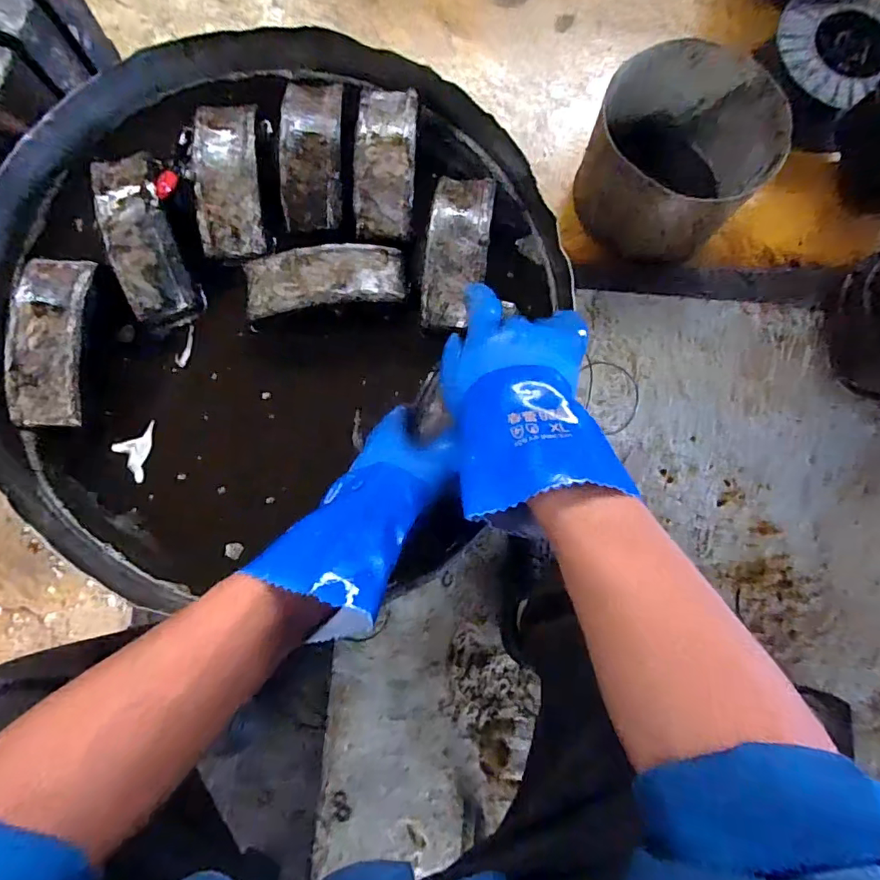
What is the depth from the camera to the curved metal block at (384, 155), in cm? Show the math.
Edges: (386, 90), (381, 239)
Real size across the line of sight ≈ 15.2 cm
Size in pixels = √((386 - 381)² + (239 - 90)²) = 149 px
Focal length ≈ 510 px
Depth = focal length · real size / size in pixels = 510 · 15.2 / 149 = 52.0 cm
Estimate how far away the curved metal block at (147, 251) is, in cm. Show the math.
Edges: (109, 161), (171, 327)
Real size across the line of sight ≈ 17.8 cm
Size in pixels = √((171 - 109)² + (327 - 161)²) = 177 px
Depth = focal length · real size / size in pixels = 510 · 17.8 / 177 = 51.3 cm
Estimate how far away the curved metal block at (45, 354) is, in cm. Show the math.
Edges: (55, 259), (38, 428)
Real size across the line of sight ≈ 15.6 cm
Size in pixels = √((55 - 38)² + (428 - 259)²) = 170 px
Depth = focal length · real size / size in pixels = 510 · 15.6 / 170 = 46.8 cm
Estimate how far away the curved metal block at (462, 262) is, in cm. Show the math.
Edges: (465, 179), (446, 329)
Real size across the line of sight ≈ 14.9 cm
Size in pixels = √((465 - 446)² + (329 - 179)²) = 151 px
Depth = focal length · real size / size in pixels = 510 · 14.9 / 151 = 50.3 cm
